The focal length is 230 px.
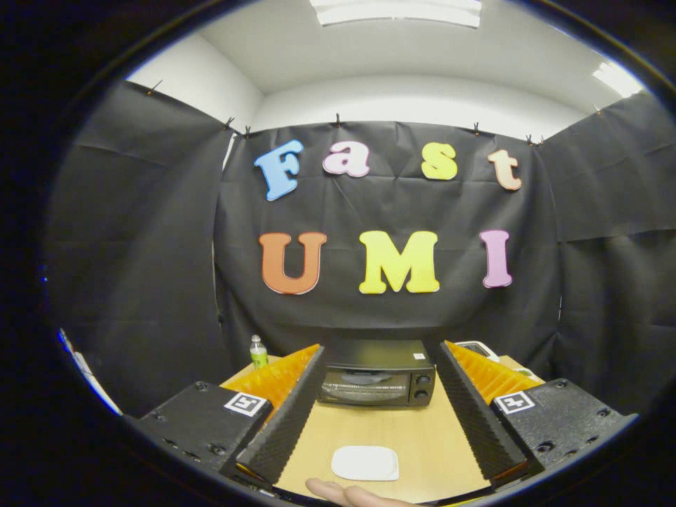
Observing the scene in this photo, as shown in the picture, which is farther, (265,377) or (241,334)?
(241,334)

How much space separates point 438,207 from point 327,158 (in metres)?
0.645

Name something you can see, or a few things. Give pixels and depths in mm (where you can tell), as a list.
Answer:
- flat white rounded-rectangle plate (365,462)
- light wooden tabletop (418,436)
- black boxy toaster oven (377,373): 512 mm
- small green-labelled plastic bottle (258,351): 705 mm

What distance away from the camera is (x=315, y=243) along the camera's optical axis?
41.01 inches

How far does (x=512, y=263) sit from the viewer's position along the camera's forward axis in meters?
0.868

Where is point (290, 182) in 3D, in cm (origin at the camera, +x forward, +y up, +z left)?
(112.8, 41.5, 25.7)

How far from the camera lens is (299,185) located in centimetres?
112.0

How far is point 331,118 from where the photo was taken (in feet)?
4.007

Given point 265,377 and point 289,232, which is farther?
point 289,232

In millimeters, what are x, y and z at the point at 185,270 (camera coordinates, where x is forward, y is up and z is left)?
(878, -77, 703)

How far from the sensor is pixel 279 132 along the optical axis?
3.954ft

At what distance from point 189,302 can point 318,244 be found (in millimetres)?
685

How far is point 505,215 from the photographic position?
91.2cm

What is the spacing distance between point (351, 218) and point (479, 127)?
3.613ft

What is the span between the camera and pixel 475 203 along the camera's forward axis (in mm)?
963

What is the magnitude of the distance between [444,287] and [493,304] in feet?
0.889

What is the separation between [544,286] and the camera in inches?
31.70

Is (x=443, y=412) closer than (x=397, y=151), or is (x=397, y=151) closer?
(x=443, y=412)
